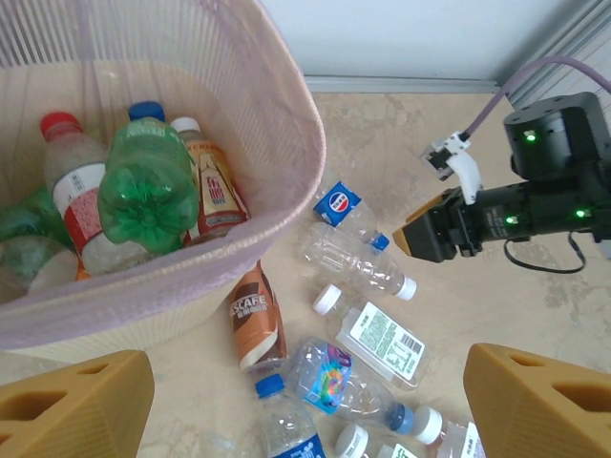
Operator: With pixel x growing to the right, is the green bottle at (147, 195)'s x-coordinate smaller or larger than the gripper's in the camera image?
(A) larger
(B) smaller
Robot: B
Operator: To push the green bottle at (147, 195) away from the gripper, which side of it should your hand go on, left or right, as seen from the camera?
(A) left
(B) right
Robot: B
